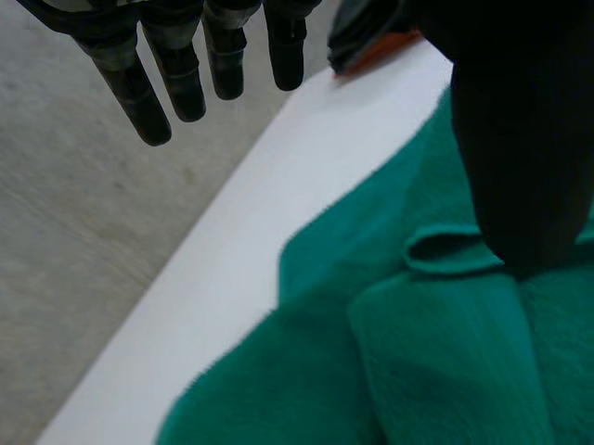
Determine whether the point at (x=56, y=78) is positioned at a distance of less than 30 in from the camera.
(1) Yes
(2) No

1

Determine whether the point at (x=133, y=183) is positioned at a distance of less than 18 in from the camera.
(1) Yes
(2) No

2

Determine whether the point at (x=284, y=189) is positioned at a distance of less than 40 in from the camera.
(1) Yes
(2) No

1

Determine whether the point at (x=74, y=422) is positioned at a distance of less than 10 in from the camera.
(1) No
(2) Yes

1

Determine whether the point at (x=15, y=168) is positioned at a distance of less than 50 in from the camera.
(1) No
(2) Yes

2

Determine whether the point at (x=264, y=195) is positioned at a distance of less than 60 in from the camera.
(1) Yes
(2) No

1

